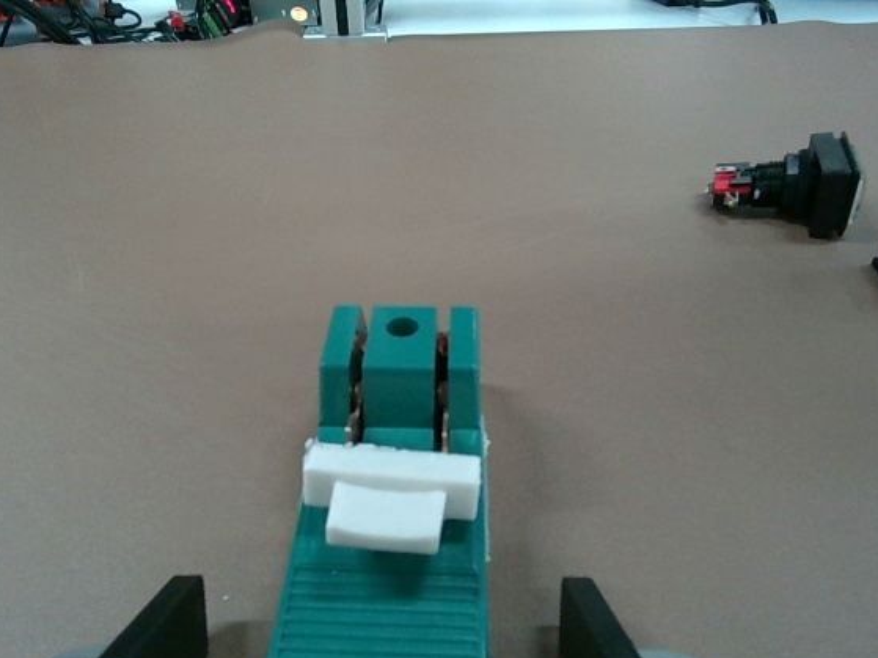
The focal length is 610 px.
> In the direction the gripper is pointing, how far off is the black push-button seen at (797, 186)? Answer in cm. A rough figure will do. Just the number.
14
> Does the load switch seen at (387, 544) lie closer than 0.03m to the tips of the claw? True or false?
False.
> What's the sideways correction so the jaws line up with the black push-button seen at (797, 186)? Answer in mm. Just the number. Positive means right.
191
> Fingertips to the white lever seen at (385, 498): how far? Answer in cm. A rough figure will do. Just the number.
5
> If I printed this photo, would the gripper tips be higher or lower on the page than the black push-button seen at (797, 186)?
Lower.
